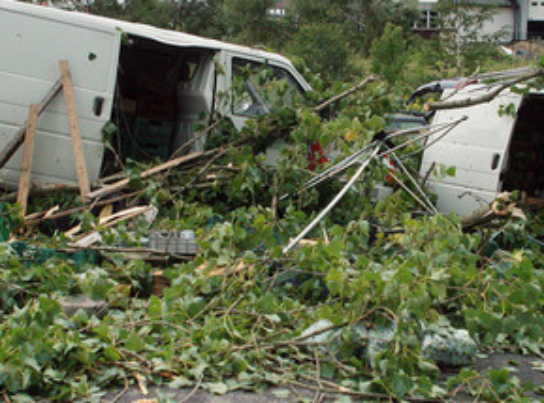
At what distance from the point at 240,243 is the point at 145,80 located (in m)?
3.99

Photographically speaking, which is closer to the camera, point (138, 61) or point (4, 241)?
point (4, 241)

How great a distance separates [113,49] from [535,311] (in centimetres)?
479

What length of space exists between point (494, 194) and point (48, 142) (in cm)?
449

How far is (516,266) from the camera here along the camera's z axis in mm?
6622

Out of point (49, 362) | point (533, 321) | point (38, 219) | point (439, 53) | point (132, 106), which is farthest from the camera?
point (439, 53)

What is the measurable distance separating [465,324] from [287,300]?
1.29 m

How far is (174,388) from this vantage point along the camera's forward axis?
5.36 meters

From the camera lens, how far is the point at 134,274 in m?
7.16

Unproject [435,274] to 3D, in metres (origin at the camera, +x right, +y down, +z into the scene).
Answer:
(1.12, 0.49, 6.09)

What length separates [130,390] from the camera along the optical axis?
17.4 feet

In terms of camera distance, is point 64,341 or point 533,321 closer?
point 64,341

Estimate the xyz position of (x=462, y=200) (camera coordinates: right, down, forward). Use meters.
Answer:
(1.96, -0.01, 9.18)

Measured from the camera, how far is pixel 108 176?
9.22 meters

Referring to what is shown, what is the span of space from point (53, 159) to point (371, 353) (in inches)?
177

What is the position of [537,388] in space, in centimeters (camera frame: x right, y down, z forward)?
(169, 119, 571)

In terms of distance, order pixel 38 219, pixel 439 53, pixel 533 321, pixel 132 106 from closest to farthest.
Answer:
1. pixel 533 321
2. pixel 38 219
3. pixel 132 106
4. pixel 439 53

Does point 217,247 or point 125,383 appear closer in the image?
point 125,383

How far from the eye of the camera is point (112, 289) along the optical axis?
21.6 ft

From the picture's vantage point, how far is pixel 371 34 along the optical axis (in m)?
43.8

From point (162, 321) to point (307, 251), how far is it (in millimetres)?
1308

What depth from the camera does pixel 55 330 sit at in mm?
5483

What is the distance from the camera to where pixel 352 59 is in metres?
32.7
